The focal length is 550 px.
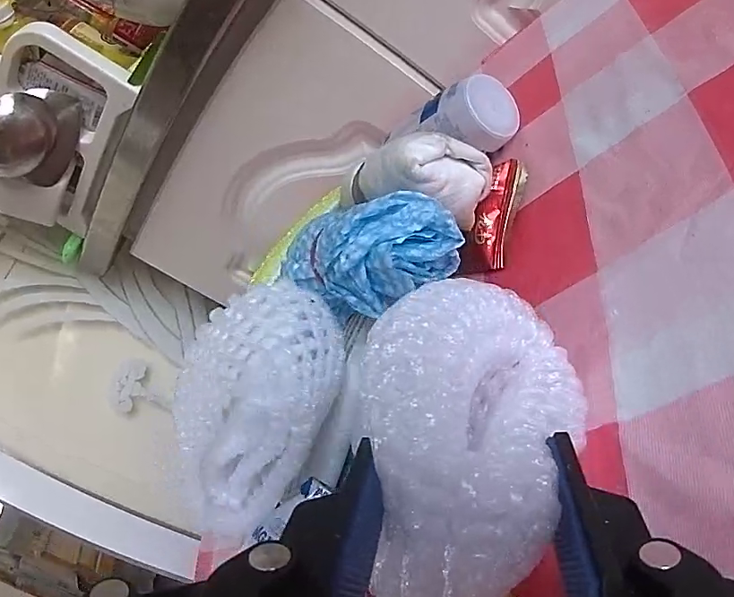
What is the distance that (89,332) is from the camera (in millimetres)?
655

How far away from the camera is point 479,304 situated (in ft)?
0.464

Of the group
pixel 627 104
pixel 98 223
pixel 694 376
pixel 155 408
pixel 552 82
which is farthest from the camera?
pixel 155 408

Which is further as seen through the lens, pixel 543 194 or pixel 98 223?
pixel 98 223

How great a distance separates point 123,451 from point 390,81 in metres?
0.526

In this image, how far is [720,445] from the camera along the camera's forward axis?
0.109 metres

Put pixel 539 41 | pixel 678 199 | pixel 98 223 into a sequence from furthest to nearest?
pixel 98 223 → pixel 539 41 → pixel 678 199

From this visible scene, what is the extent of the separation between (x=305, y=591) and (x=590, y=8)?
31.8 centimetres

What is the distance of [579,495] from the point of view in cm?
9.1

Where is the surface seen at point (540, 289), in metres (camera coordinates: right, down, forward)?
(0.064, -0.004, 0.197)

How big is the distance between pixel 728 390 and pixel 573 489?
5.6 cm

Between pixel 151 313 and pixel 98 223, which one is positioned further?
pixel 151 313

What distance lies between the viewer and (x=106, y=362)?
655mm

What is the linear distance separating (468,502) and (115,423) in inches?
25.00

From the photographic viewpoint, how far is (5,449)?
52.4cm

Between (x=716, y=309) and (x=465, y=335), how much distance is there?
0.231ft

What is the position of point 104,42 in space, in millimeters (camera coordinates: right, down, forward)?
(-296, -272, 501)

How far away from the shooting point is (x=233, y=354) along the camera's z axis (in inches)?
7.18

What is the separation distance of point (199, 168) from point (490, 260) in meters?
0.378

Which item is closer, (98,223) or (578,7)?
(578,7)

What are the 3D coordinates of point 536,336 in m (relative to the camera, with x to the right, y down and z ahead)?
(0.044, 0.010, 0.138)

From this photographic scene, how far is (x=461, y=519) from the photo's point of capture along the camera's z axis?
0.346 feet

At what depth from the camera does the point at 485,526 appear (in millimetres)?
104
